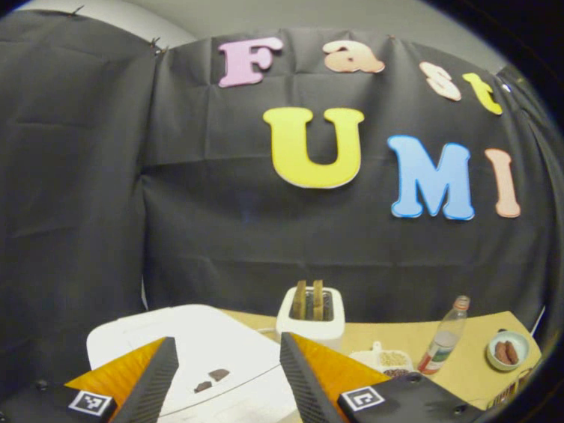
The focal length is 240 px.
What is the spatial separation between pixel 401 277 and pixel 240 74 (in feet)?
3.48

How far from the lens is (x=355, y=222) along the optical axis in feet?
2.49

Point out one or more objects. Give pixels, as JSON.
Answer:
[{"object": "rice cooker", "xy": [206, 382]}]

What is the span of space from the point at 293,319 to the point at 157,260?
68.7cm

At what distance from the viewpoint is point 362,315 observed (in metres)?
0.74

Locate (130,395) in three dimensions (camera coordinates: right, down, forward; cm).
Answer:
(-5.3, 8.2, 5.2)

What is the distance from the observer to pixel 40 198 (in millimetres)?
449

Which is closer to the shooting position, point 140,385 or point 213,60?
point 140,385

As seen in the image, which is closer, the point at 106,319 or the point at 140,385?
the point at 140,385

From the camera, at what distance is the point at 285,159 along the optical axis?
2.583 ft

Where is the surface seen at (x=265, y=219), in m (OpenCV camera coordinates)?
(-0.055, 0.031, 0.806)

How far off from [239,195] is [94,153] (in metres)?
0.58

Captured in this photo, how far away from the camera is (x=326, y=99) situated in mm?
781

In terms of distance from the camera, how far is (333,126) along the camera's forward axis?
0.78m

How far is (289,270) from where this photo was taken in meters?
0.79

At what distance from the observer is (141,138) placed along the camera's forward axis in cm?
88.5

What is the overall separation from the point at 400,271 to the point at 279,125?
0.69 m
